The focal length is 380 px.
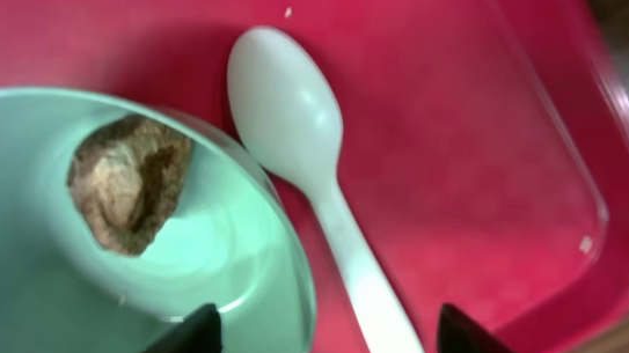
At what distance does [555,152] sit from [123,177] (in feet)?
0.47

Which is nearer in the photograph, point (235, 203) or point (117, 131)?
point (117, 131)

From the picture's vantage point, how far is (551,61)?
118 millimetres

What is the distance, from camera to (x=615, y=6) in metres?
0.12

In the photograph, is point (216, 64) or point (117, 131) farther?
point (216, 64)

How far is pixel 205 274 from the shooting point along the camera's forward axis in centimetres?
14.8

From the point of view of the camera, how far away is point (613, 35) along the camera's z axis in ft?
0.40

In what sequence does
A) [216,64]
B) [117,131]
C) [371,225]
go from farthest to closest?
[371,225] > [216,64] > [117,131]

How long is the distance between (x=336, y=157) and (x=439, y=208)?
46 mm

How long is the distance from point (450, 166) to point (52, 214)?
14.2 centimetres

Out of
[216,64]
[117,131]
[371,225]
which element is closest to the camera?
[117,131]

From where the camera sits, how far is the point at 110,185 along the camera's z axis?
0.341ft

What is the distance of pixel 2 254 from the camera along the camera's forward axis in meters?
0.13

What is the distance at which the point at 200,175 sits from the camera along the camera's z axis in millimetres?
132

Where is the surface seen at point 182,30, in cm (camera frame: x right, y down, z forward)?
(-4.1, -4.6, 12.1)

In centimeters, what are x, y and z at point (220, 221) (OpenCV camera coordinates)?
(-3.4, 1.7, 14.0)

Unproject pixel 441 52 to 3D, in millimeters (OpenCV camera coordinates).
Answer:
(42, -41, 122)

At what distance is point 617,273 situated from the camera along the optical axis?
143mm

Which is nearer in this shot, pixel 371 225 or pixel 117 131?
pixel 117 131

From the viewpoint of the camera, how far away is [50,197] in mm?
131

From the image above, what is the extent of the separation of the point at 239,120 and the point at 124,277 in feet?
0.26

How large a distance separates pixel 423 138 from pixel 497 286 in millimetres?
75
